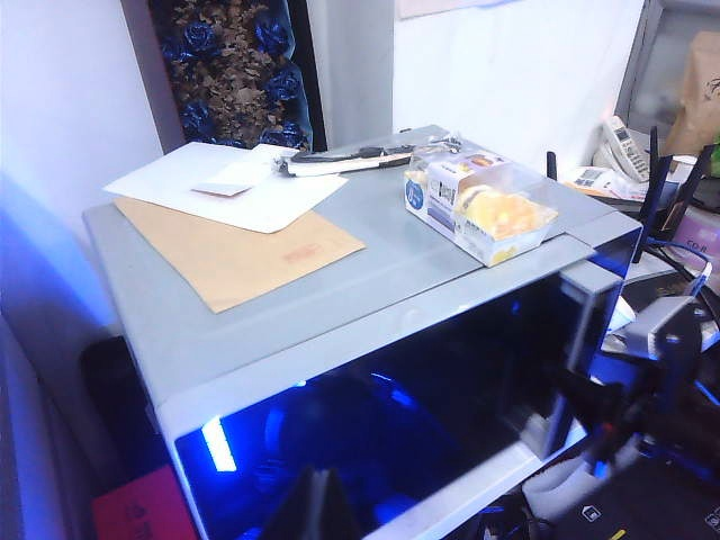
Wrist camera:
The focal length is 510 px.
[request] What is the depth value of pixel (240, 43)? A rough figure will do.
[reply] Pixel (240, 43) lies at roughly 0.70 m from the camera.
[request] What is the depth value of pixel (329, 232)? A rough figure will do.
[reply] Pixel (329, 232) lies at roughly 0.47 m from the camera.
[request] What is the depth value of pixel (685, 421)? A rough figure will do.
[reply] Pixel (685, 421) lies at roughly 0.39 m from the camera.
[request] What is the depth value of pixel (108, 221)? A rough figure will do.
[reply] Pixel (108, 221) lies at roughly 0.49 m from the camera.
[request] What is the depth value of pixel (379, 127)? A rough figure will do.
[reply] Pixel (379, 127) lies at roughly 0.83 m from the camera.
[request] What is the depth value of pixel (629, 117)? A rough figure will do.
[reply] Pixel (629, 117) lies at roughly 1.25 m from the camera.
[request] depth from camera for pixel (88, 159)
A rough figure will do.
[reply] Looking through the camera, pixel (88, 159) is about 0.76 m away.
[request] what is distance between pixel (108, 221) and pixel (329, 232)
A rough figure will do.
[reply] The direct distance between pixel (108, 221) and pixel (329, 232) works out to 0.21 m.
